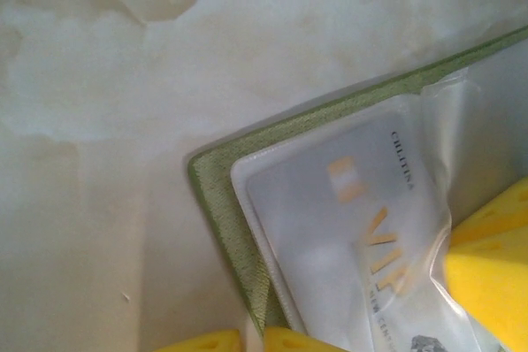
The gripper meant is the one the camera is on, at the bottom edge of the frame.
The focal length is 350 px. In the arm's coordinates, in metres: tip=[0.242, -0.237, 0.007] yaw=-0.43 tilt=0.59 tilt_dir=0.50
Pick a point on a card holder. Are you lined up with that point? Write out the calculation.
Card holder: at (222, 221)
Spot straight below the gripper: (250, 342)
Gap right in the image ≈ -0.008 m
Gap up in the image ≈ 0.032 m
Image right, in the arm's axes = (cos(yaw), sin(yaw)) = (cos(-0.43), sin(-0.43)) = (0.909, -0.417)
Image up, in the arm's axes = (-sin(yaw), cos(yaw)) = (0.417, 0.909)
Move = gap right · image right + gap up · image up = -0.008 · (0.909, -0.417) + 0.032 · (0.417, 0.909) = (0.006, 0.032) m
Target = tip + move = (0.242, -0.237) + (0.006, 0.032) = (0.248, -0.205) m
Length of the move = √(0.006² + 0.032²) = 0.033 m
Lined up (within 0.02 m)? 0.033 ≥ 0.02, so no
